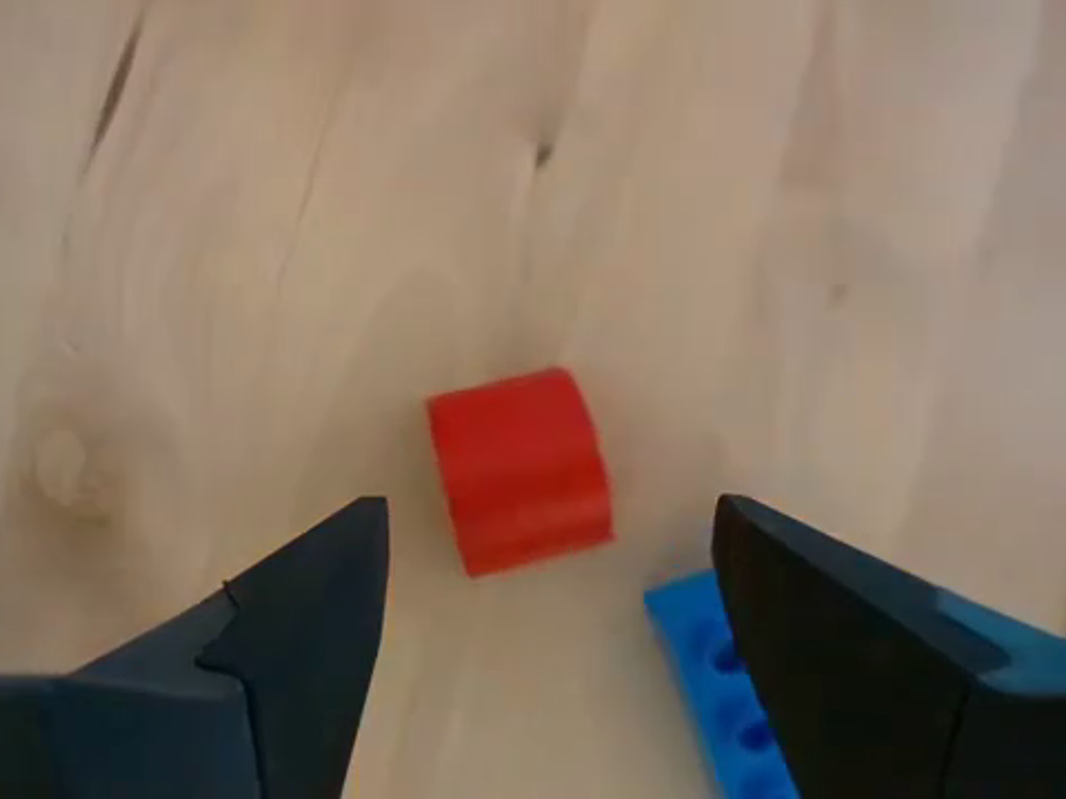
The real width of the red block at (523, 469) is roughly 3.2cm.
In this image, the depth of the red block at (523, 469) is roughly 14.2cm.
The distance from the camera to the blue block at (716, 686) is 15.1cm.
